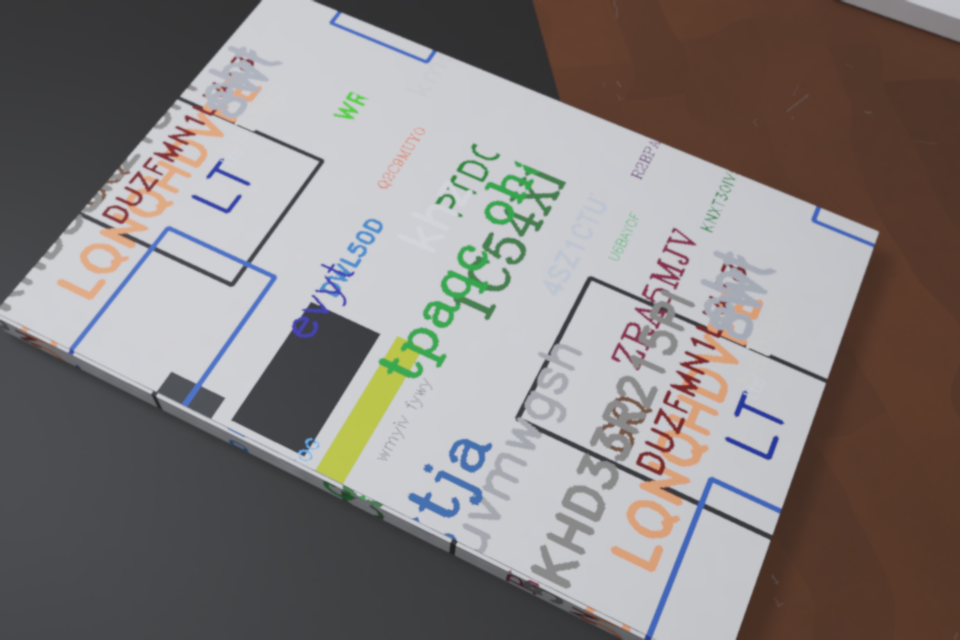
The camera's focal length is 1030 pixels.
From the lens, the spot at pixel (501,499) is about 298 millimeters away.
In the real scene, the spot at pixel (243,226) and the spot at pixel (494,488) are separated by 121 millimeters, point to point.
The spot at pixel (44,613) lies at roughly 285 millimeters from the camera.
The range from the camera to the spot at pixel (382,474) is 299 millimeters.
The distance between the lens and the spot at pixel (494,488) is 299 millimeters.
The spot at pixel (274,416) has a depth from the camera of 306 millimeters.
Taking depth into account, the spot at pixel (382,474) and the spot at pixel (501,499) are 35 millimeters apart.
